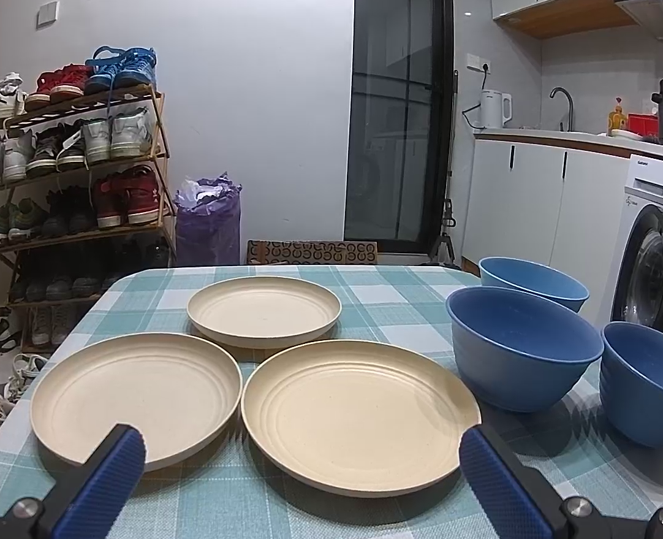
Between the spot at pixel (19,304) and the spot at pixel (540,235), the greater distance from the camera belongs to the spot at pixel (540,235).
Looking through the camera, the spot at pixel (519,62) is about 1984 millimetres away.
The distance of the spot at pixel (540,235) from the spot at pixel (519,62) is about 1301 millimetres.
